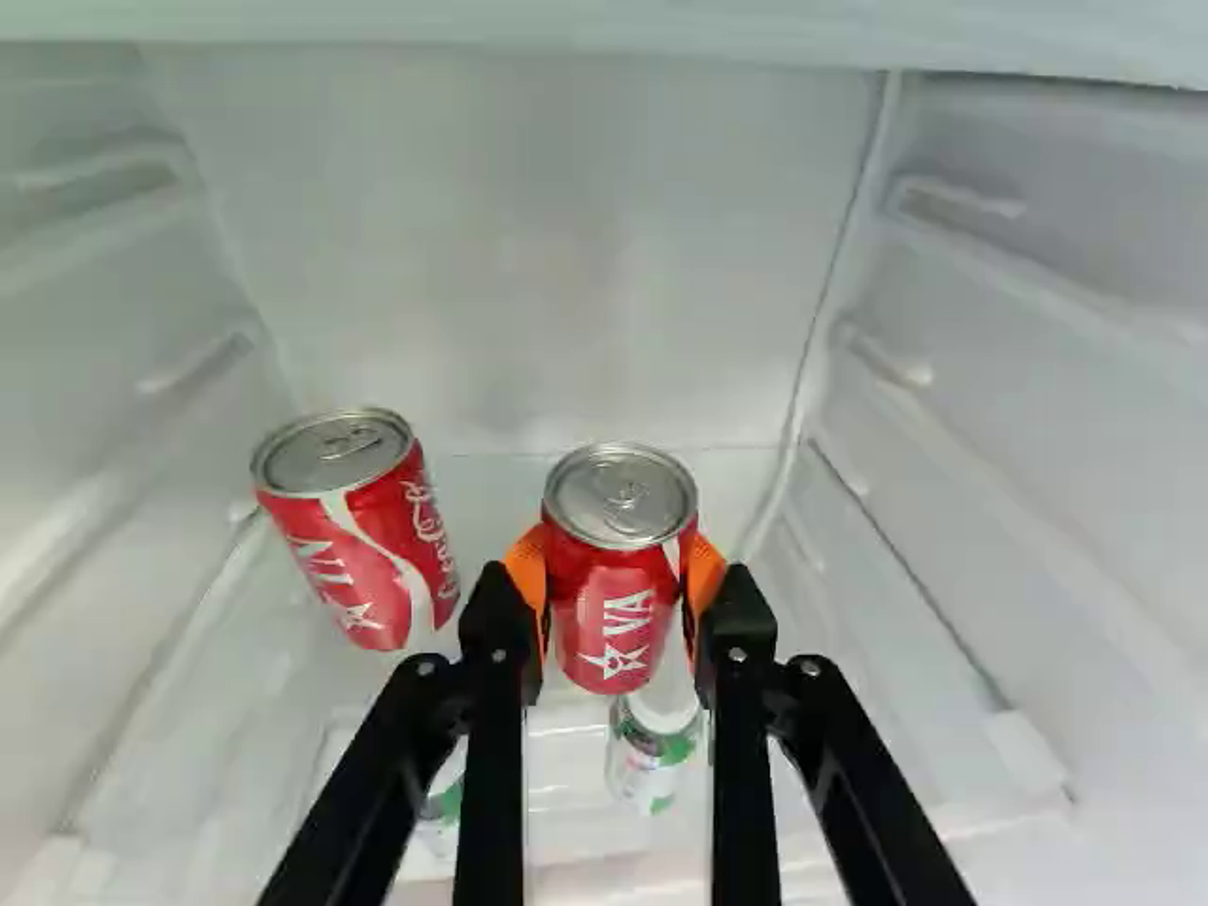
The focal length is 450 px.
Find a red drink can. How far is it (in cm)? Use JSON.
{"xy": [618, 504], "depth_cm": 16.8}
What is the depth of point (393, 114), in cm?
23.7
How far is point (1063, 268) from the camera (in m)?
0.178
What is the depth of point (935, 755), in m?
0.236
